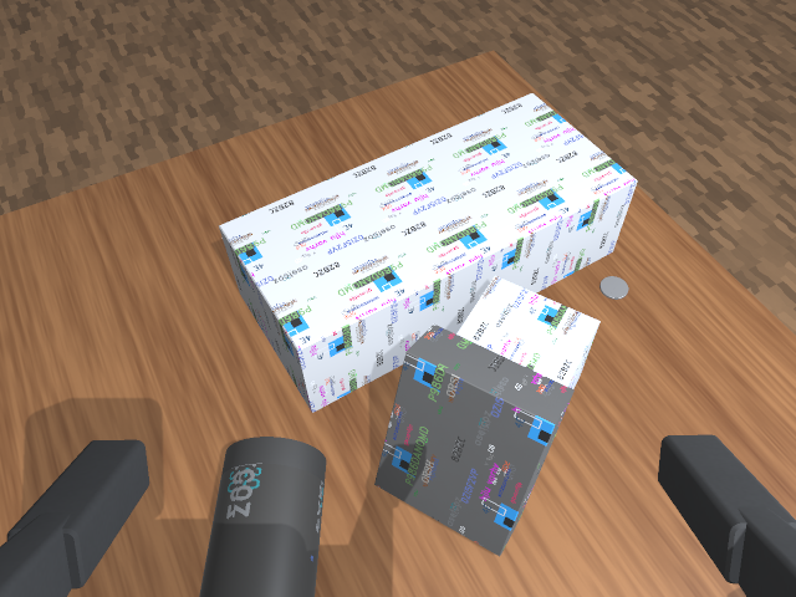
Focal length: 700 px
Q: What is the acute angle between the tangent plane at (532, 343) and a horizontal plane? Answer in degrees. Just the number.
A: 0
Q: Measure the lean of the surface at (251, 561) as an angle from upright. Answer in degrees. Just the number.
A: 88
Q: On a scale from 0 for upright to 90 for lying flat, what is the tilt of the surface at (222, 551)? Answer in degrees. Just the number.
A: 56
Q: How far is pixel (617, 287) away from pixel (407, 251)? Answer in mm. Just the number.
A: 165
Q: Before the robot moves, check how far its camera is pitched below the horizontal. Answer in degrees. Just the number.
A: 53
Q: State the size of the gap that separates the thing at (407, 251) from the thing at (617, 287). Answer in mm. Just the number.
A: 16
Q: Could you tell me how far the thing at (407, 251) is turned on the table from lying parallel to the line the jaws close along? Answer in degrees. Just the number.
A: 31
